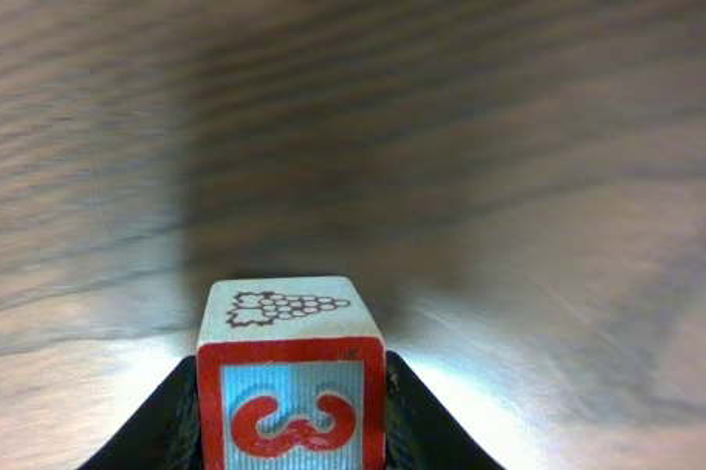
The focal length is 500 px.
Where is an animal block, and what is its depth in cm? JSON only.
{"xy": [290, 339], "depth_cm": 7.7}
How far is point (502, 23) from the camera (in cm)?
9.7
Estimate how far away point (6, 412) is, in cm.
12.1
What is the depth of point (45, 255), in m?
0.114
